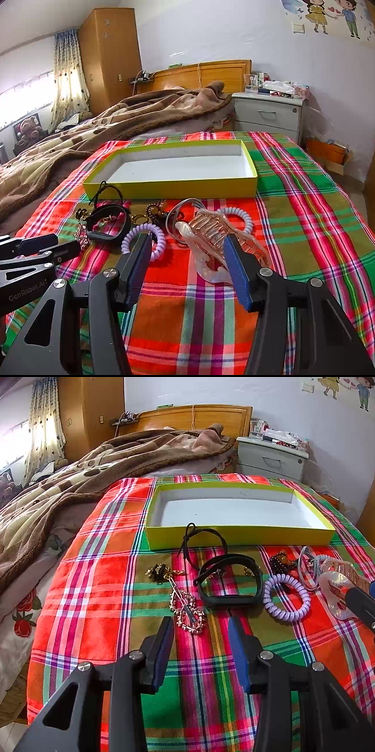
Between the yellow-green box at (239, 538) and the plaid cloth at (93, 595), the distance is 18.2 centimeters.
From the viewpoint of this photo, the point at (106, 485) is 47.4 centimeters away.
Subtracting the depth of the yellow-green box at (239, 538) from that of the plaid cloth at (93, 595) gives -3.8 centimeters.
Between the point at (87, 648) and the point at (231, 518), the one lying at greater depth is the point at (231, 518).
